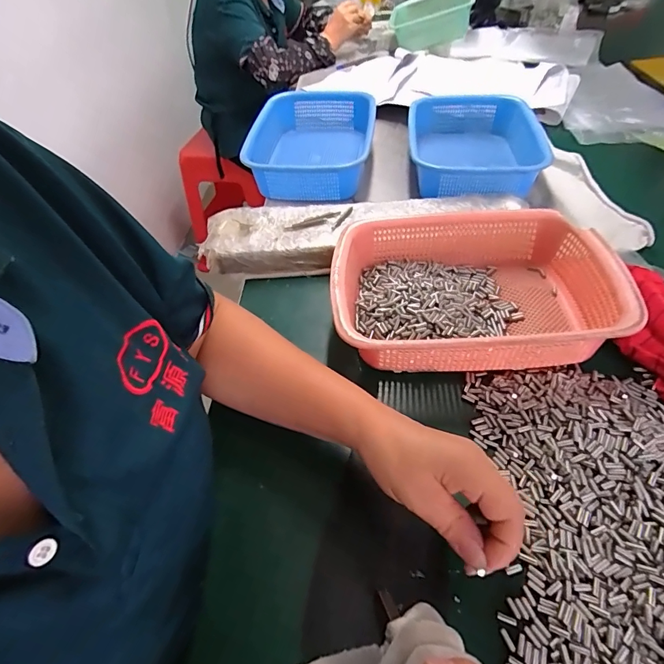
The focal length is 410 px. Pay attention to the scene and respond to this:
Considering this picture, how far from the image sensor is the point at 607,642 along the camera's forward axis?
0.280 meters

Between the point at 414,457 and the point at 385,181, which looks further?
the point at 385,181

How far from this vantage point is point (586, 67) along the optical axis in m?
0.966

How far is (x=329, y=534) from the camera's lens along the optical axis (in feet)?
1.123

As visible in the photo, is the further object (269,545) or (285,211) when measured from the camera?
(285,211)

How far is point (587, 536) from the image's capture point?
0.325 metres

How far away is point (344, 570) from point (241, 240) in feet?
1.353

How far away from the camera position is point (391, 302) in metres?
0.473

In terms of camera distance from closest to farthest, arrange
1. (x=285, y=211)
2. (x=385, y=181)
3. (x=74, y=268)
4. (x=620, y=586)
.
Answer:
(x=74, y=268) < (x=620, y=586) < (x=285, y=211) < (x=385, y=181)

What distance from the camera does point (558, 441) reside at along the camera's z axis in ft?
1.220

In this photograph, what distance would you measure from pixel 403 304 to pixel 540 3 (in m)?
1.393

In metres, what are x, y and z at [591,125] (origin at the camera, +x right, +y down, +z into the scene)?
(0.510, -0.407, 0.813)

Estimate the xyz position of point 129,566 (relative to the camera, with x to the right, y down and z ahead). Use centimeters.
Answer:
(-10.6, 12.3, 21.6)

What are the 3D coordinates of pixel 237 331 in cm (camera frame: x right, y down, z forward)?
(-8.6, 0.0, 37.4)

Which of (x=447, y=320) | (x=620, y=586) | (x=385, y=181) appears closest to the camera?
(x=620, y=586)

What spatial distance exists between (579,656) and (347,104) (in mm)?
836

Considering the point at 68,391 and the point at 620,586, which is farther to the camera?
the point at 620,586

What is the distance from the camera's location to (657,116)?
822 millimetres

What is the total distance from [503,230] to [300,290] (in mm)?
269

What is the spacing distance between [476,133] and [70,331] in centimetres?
80.9

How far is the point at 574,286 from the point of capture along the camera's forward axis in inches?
19.16

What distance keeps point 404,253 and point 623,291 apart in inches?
9.63

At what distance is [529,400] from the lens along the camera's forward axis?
1.310 feet
